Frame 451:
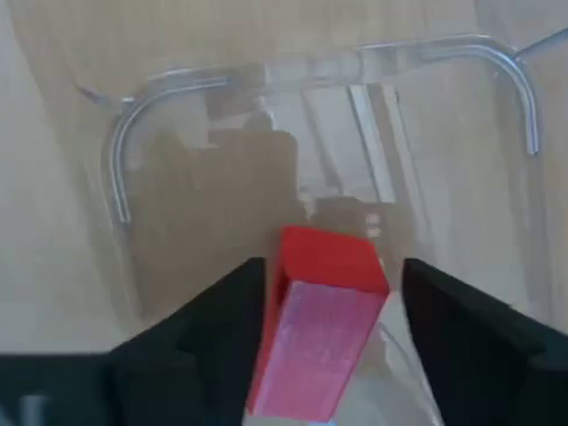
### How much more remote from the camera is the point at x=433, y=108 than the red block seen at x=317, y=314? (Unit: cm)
~2.7 centimetres

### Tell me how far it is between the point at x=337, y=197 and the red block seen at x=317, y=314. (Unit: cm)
~4.2 centimetres

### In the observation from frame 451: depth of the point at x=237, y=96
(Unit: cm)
~11.9 centimetres

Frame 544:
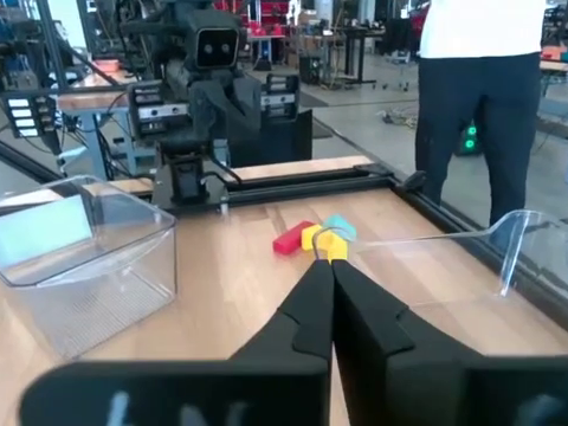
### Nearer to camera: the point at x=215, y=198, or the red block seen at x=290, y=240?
the red block seen at x=290, y=240

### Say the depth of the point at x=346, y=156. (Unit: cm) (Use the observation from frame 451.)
~12.4 centimetres

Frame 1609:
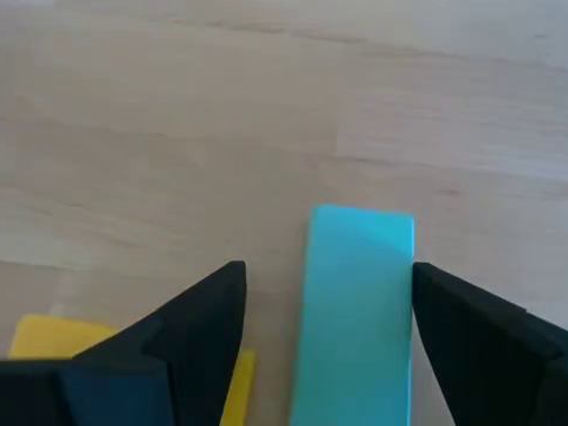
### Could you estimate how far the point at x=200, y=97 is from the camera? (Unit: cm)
~13.4 centimetres

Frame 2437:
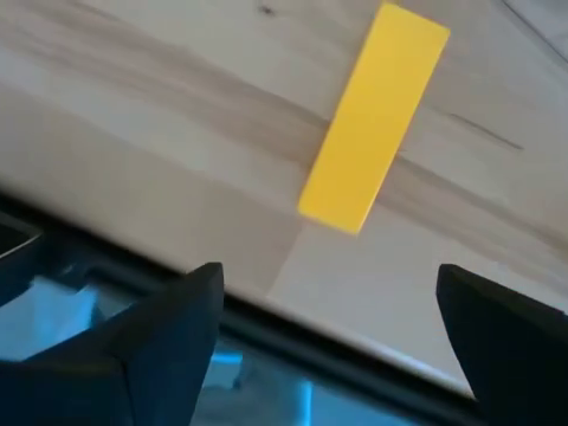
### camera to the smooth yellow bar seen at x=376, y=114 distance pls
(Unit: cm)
~15.3 centimetres

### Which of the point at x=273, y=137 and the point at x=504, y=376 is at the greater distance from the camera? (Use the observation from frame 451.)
the point at x=273, y=137

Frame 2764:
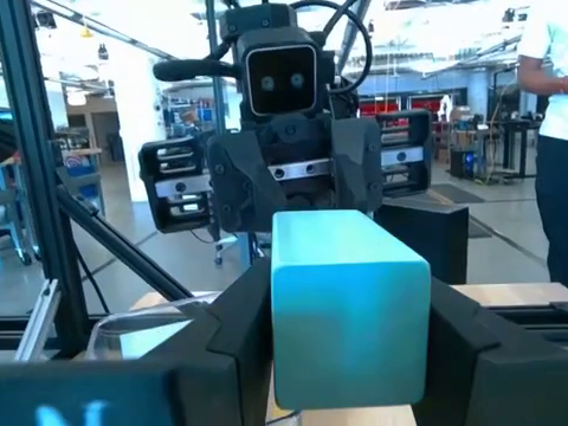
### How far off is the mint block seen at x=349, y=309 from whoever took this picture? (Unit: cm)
~7.1 centimetres

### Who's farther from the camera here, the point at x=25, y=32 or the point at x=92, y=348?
the point at x=25, y=32

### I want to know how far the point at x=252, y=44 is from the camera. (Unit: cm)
~22.1 centimetres

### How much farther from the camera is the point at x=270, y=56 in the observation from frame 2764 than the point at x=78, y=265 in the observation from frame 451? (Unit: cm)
10.5 centimetres

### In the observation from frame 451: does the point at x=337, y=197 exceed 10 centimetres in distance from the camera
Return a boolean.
true

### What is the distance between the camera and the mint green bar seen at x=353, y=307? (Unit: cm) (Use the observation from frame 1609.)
~10.2 centimetres

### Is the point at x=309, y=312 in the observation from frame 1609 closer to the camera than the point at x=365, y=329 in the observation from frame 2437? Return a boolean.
true

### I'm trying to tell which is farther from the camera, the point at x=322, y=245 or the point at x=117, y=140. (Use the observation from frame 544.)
the point at x=117, y=140

